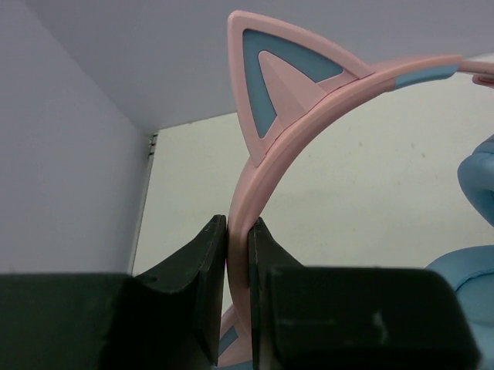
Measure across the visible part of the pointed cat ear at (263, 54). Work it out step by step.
Actual span ~ 4.3 cm
Endpoints: (230, 14), (308, 110)
Apparent span = sqrt((308 - 230)**2 + (110 - 14)**2) = 124 px
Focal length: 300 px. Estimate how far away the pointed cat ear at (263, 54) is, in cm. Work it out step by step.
Distance = focal length * actual span / apparent span = 300 * 4.3 / 124 = 10.4 cm
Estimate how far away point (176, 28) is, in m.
0.545
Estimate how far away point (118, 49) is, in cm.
58.0
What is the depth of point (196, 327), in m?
0.070
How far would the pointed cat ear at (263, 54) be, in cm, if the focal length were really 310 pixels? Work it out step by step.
Distance = focal length * actual span / apparent span = 310 * 4.3 / 124 = 10.8 cm
